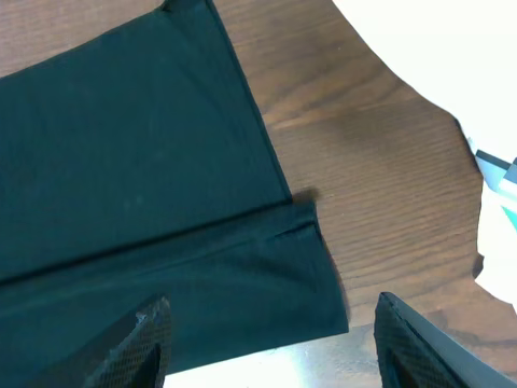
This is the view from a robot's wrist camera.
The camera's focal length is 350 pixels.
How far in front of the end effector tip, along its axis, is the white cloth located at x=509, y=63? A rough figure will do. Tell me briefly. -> Close to 200mm.
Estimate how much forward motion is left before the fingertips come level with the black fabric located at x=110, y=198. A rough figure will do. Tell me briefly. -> Looks like 215mm.
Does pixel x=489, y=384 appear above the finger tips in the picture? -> No.
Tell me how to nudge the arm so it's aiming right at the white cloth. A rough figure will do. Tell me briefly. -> 174mm to the right and 52mm up, then it's aligned.
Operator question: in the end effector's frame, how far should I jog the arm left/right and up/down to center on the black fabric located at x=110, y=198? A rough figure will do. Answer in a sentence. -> Aligning the claw with the black fabric located at x=110, y=198 in the gripper frame takes 149mm to the left and 67mm down.
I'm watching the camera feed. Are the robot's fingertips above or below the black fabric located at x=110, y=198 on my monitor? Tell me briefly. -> The robot's fingertips appear below the black fabric located at x=110, y=198 in the camera image.
